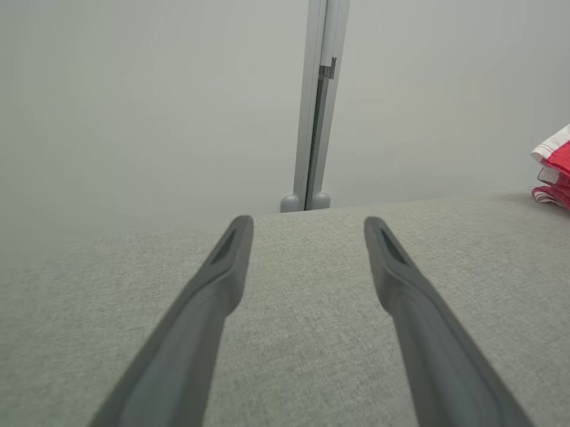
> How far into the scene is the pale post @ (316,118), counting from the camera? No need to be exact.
0.55 meters
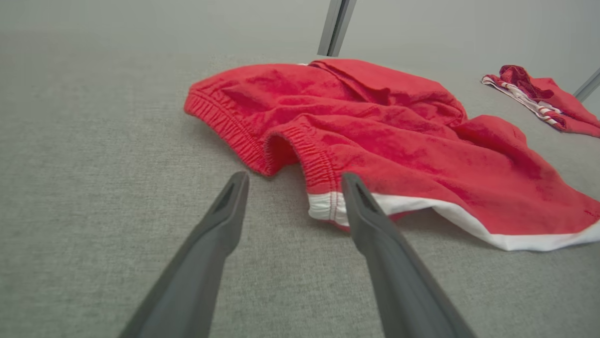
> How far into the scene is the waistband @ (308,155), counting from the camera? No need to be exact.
0.14 meters
